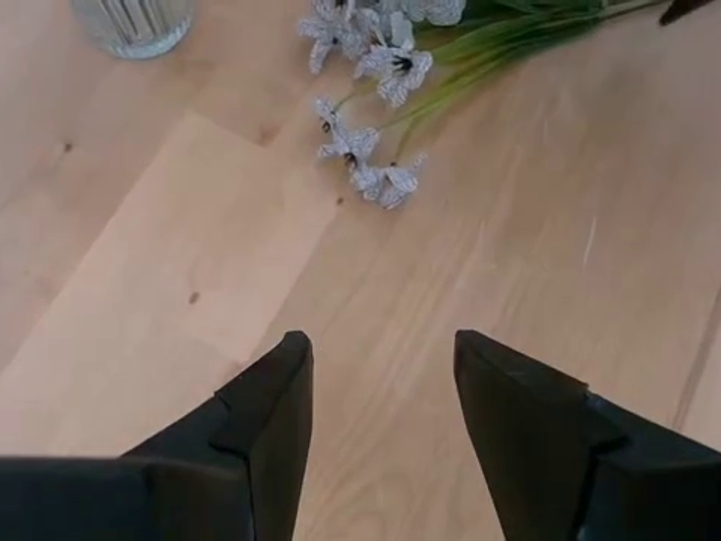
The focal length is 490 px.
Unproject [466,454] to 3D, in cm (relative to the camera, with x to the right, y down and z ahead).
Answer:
(4.7, 8.2, 21.9)

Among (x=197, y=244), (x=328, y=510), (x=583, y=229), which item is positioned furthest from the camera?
(x=583, y=229)

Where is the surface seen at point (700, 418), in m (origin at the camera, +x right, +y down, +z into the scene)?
(0.159, 0.070, 0.234)

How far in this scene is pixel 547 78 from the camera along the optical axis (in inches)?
10.68

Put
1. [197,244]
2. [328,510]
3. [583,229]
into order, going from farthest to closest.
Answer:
[583,229]
[197,244]
[328,510]

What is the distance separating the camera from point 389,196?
0.803 ft

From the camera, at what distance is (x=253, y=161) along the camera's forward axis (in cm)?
24.2

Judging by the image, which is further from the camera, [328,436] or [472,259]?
[472,259]

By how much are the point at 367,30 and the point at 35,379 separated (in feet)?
0.79

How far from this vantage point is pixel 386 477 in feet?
0.70

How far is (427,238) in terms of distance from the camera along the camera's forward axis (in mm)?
242

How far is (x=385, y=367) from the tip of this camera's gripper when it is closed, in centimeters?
11.7

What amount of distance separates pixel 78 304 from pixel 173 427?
0.609 feet

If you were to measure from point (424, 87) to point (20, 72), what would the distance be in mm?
210

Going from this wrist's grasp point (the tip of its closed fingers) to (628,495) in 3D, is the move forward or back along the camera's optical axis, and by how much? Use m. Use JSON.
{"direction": "back", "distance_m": 0.057}

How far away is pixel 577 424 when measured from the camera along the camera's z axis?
0.07 meters

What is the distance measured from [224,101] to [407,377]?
0.546 ft

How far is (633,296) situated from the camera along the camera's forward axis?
0.804 feet

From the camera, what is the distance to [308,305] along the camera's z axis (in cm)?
22.7

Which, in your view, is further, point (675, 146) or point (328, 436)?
point (675, 146)

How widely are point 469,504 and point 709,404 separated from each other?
12.6cm

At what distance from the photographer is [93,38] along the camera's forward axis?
9.83 inches

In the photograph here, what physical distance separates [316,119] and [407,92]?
0.169ft

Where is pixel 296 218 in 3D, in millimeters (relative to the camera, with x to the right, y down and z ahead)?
(-31, -25, 237)

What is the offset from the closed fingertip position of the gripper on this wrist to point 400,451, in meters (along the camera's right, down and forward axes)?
(0.013, 0.060, 0.106)

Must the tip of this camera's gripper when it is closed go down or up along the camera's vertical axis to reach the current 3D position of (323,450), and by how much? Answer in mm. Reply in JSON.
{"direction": "down", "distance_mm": 59}

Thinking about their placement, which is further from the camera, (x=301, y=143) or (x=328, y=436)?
(x=301, y=143)
